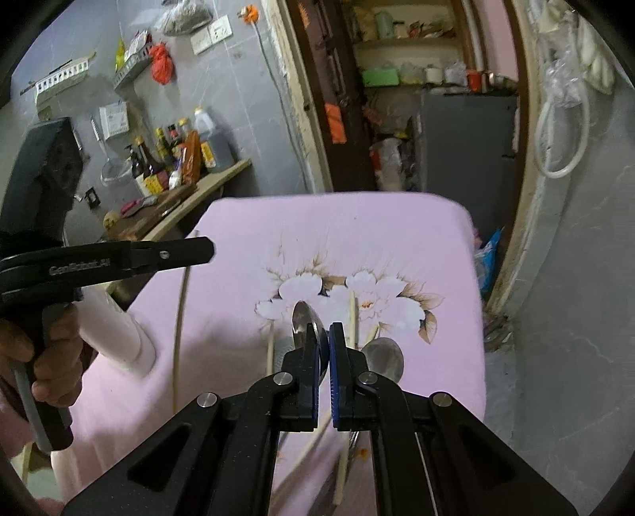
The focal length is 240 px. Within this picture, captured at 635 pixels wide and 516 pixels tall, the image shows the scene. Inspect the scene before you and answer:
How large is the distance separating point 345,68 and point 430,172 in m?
0.83

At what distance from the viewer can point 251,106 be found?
630 mm

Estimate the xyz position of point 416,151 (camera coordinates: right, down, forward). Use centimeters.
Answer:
(55.6, -66.2, 120.3)

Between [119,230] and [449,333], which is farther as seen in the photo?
[119,230]

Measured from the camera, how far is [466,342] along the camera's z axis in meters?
0.18

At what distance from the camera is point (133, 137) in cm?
71.3

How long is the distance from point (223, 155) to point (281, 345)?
73.0 cm

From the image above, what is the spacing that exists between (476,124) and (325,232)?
88.1cm

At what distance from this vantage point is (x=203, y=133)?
0.66m

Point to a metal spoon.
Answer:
(306,322)

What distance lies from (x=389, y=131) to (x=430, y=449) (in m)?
1.87

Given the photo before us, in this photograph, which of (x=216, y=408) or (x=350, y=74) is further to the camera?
(x=350, y=74)

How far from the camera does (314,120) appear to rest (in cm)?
65.5

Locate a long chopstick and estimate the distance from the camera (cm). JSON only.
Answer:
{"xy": [179, 330], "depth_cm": 26.1}

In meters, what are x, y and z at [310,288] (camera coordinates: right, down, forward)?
(-0.009, 0.023, 0.268)

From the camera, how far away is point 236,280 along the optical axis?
307 millimetres

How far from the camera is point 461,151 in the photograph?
0.80 m

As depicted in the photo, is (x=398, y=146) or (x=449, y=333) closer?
(x=449, y=333)

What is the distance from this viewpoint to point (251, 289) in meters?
0.29
